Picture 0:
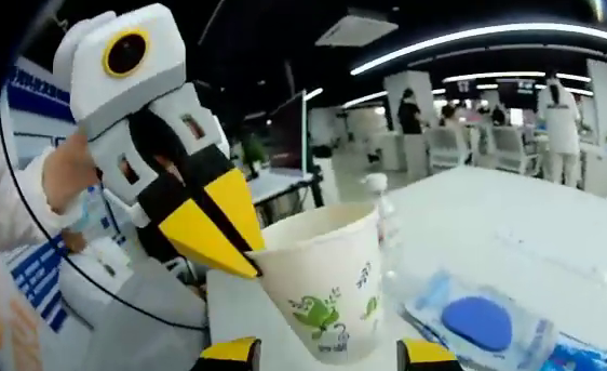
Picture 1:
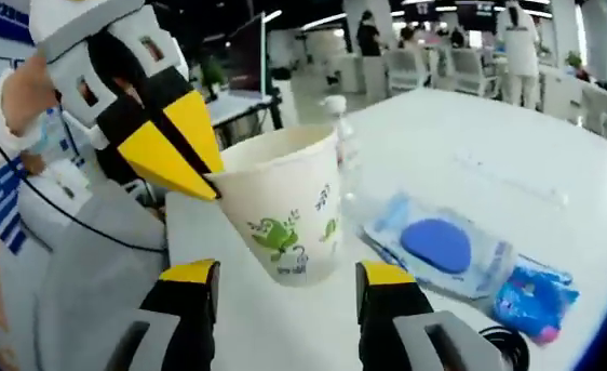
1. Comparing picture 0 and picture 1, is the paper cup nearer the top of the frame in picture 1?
yes
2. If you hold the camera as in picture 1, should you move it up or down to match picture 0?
up
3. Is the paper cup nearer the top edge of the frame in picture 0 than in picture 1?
no
